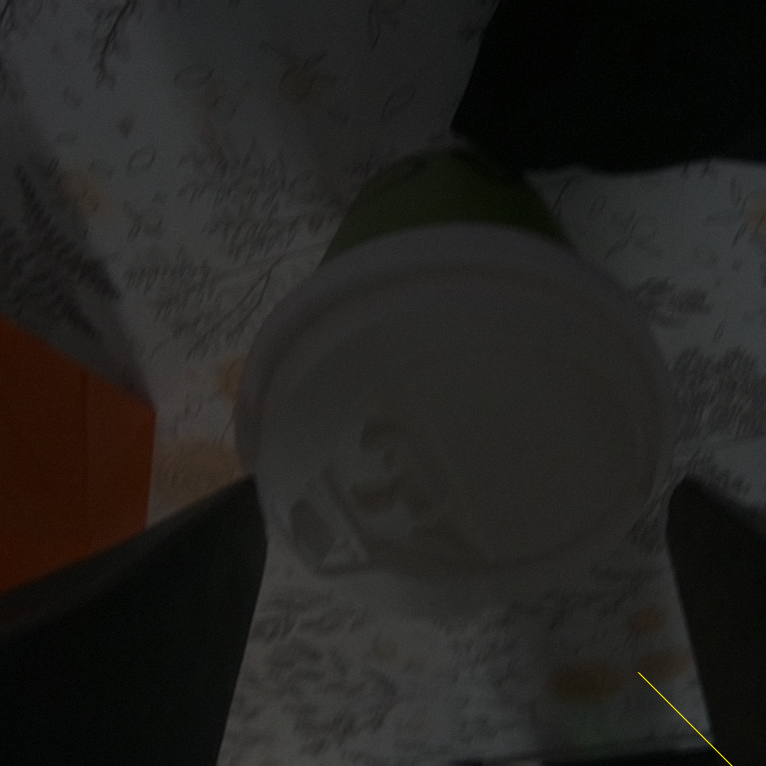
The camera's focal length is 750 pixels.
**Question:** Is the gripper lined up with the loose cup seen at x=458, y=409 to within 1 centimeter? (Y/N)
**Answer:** N.

